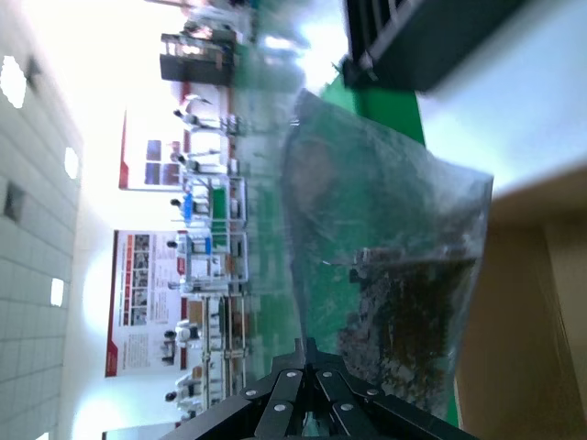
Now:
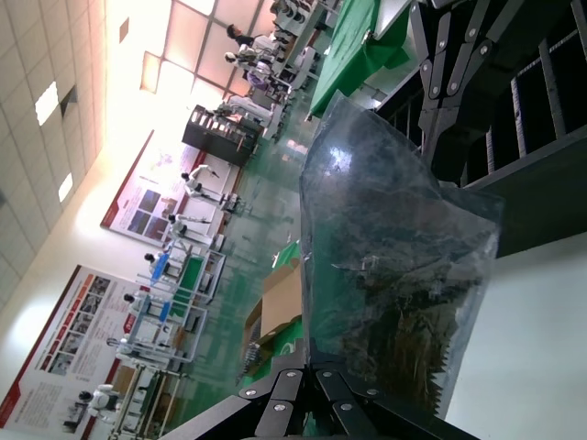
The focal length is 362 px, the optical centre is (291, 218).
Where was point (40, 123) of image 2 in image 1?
[17, 106]
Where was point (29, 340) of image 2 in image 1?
[104, 306]
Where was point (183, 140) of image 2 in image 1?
[163, 77]
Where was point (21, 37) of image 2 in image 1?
out of view
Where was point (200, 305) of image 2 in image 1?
[238, 230]
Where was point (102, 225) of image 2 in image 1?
[120, 187]
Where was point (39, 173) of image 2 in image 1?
[41, 157]
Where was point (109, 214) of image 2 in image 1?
[123, 176]
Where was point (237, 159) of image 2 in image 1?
[221, 78]
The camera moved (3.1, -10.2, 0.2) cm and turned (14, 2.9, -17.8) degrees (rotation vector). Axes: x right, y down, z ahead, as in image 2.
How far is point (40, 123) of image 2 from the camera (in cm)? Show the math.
In image 1: (17, 106)
Lens distortion: small
Without the rotation = (17, 106) rotated by (-14, -2.9, 17.8) degrees = (41, 117)
Shift in y = 117 − 123 = -6 px, too small to triangulate
Depth by eye ≈ 515.4 cm
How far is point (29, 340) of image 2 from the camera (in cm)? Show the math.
In image 1: (104, 306)
Lens distortion: small
Without the rotation = (104, 306) rotated by (-14, -2.9, 17.8) degrees = (31, 336)
Shift in y = 336 − 340 = -4 px, too small to triangulate
Depth by eye ≈ 610.9 cm
